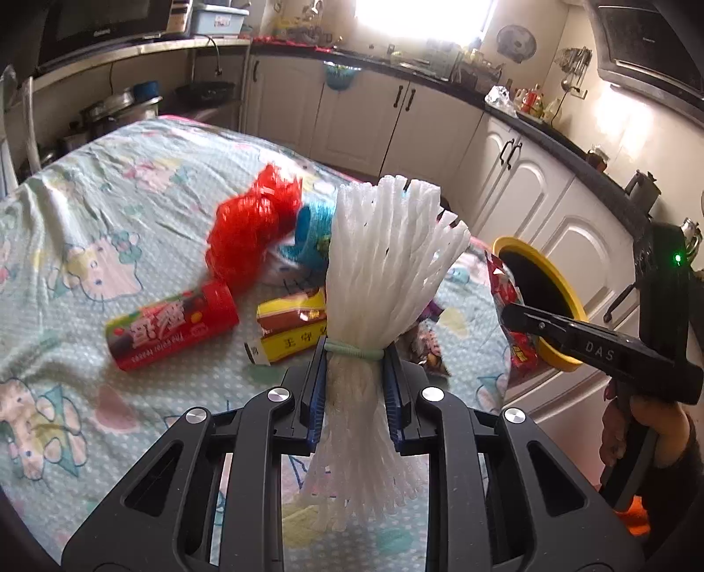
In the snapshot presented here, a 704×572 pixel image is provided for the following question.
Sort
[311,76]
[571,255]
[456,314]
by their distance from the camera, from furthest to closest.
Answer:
[311,76] > [571,255] > [456,314]

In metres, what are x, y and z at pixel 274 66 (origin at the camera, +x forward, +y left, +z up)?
(1.026, 0.393, 1.094)

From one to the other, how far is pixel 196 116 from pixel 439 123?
117.1 cm

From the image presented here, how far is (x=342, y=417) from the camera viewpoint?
0.092 meters

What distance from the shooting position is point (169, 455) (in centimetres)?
4.8

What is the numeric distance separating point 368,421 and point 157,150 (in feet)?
1.474

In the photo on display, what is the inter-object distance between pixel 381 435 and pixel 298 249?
0.139 metres

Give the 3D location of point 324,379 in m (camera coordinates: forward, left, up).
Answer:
(0.093, 0.010, -0.035)

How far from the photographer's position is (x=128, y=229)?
19.8 centimetres

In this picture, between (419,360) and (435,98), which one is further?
(435,98)

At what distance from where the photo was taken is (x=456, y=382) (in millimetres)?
185

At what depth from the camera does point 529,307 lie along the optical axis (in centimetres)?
18.1

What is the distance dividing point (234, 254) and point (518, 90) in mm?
1917

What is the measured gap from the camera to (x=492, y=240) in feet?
3.073

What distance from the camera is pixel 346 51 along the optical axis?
1.272 meters

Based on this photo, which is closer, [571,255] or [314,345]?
[314,345]

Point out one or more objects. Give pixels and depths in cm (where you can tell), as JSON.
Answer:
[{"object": "red cylindrical snack tube", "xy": [172, 325], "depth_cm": 13.4}, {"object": "red mesh bag", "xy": [250, 229]}]

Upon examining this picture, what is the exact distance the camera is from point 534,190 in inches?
27.64
